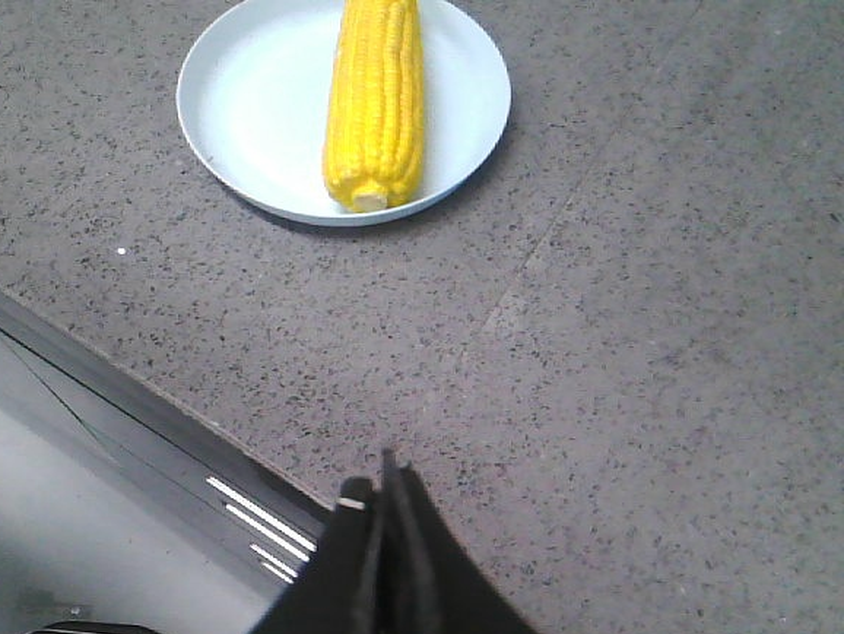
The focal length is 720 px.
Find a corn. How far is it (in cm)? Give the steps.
Pixel: (371, 159)
Edge pixels: (329, 105), (422, 105)
Apparent size = 422 - 329 = 93 px
Actual size ≈ 4.8 cm
Distance from the camera = focal length · actual size / apparent size = 720 · 4.8 / 93 = 37.2 cm
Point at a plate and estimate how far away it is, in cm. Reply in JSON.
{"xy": [254, 79], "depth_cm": 42.7}
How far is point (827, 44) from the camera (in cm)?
45.4
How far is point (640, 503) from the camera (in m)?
0.311
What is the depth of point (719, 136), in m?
0.414
